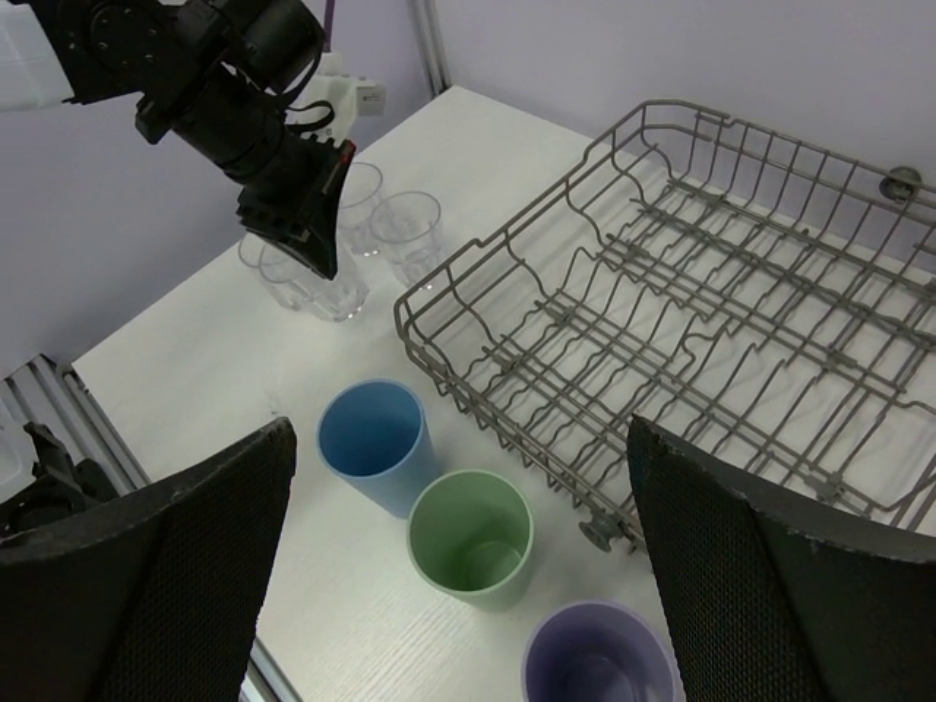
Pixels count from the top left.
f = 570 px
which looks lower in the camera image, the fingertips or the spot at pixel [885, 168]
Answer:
the fingertips
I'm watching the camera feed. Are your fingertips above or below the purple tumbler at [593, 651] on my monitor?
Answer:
above
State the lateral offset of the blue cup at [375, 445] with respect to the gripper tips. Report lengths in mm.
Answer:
left 78 millimeters
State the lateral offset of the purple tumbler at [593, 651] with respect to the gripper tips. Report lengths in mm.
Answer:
right 97 millimeters
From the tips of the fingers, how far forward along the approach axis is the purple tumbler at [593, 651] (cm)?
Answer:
2.3 centimeters
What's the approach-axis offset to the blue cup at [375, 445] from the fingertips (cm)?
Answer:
19.0 centimeters
